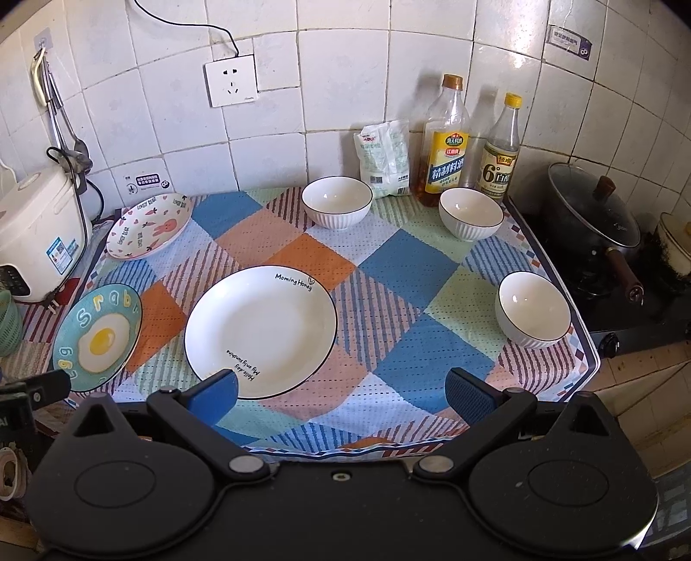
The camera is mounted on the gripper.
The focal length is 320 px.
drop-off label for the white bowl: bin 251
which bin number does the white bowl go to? The white bowl goes to bin 251.
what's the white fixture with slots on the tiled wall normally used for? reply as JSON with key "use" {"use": "plugging in electrical appliances"}
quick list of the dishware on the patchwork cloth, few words three bowls, three plates
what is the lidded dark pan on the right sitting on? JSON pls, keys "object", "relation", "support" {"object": "lidded dark pan", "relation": "on", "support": "stove"}
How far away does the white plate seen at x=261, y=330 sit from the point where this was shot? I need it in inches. 15.7 inches.
